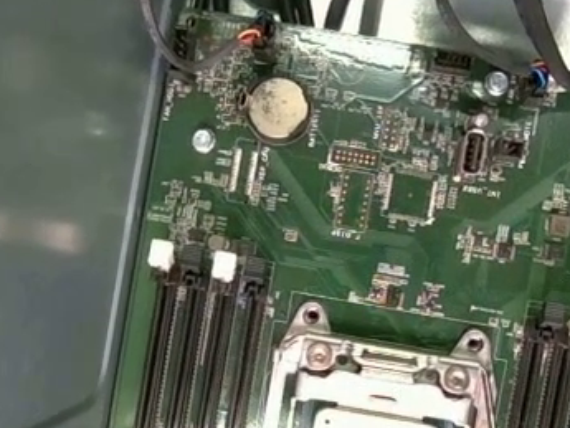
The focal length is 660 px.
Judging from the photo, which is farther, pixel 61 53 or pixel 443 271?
pixel 443 271

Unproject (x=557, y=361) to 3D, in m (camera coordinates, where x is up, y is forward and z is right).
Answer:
(-0.048, 0.206, 0.090)

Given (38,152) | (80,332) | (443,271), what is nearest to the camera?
(38,152)

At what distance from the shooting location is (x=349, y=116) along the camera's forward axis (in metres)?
0.22

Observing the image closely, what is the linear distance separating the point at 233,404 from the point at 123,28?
0.399 ft

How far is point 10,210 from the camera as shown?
149 mm

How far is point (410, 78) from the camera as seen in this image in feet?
0.73

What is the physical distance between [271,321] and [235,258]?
2.8cm

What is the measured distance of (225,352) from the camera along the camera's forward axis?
21.9 cm

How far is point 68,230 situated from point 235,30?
0.09 meters

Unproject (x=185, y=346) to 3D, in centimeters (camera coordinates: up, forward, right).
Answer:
(-4.5, 22.0, -3.3)

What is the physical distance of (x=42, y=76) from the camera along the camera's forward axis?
0.15 metres

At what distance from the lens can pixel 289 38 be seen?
22.8cm

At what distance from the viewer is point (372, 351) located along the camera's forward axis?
8.34 inches

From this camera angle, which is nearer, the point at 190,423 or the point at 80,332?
the point at 80,332

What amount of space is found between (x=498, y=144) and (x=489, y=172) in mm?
10

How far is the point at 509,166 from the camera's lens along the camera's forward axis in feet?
0.71
